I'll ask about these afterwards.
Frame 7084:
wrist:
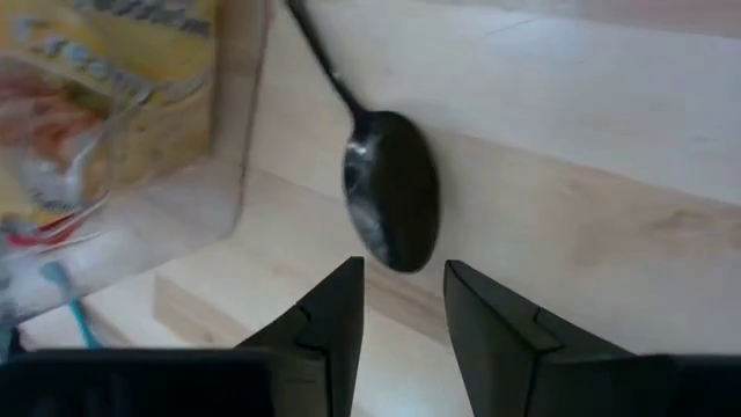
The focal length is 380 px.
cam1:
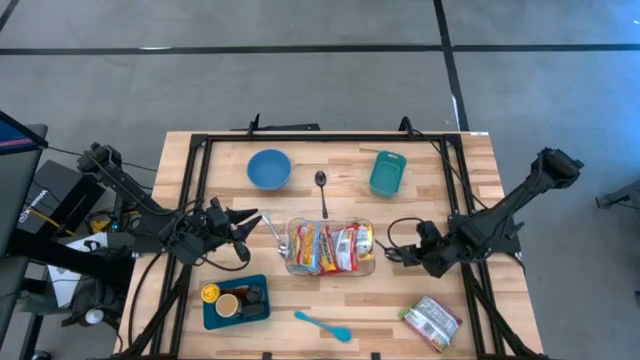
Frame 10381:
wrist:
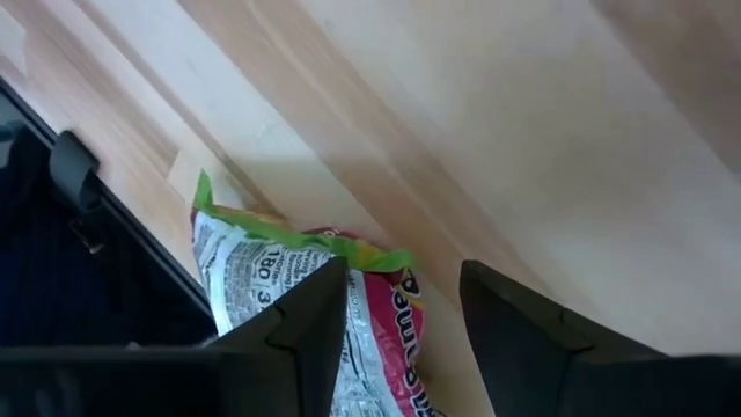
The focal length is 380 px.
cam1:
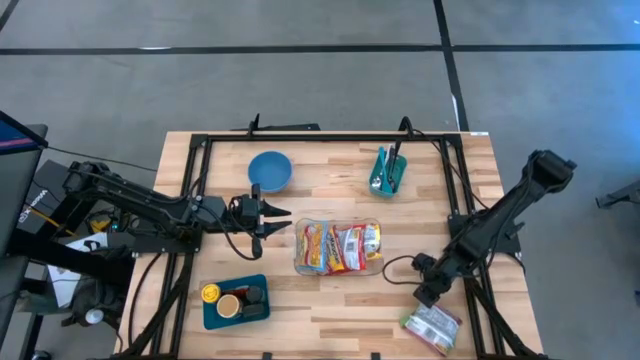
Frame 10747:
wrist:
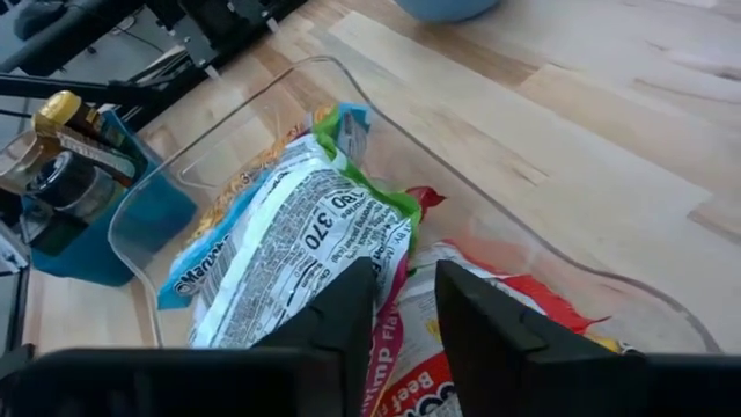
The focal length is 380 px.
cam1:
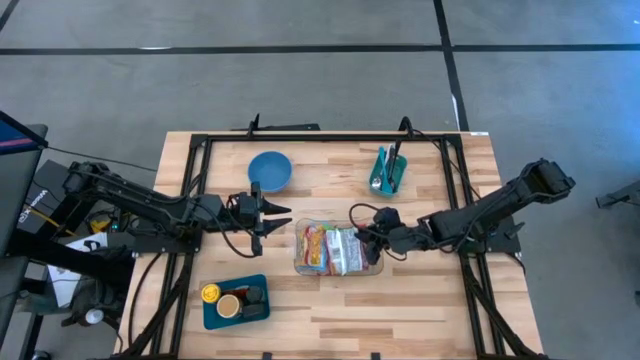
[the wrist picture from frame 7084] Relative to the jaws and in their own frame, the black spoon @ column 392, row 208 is 0.3 cm left, 0.8 cm up and 3.3 cm forward.
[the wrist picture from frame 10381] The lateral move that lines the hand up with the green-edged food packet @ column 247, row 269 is 5.3 cm left.
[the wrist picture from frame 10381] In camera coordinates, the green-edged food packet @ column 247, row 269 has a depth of 13.0 cm.
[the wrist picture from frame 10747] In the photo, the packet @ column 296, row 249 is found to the left of the gripper.
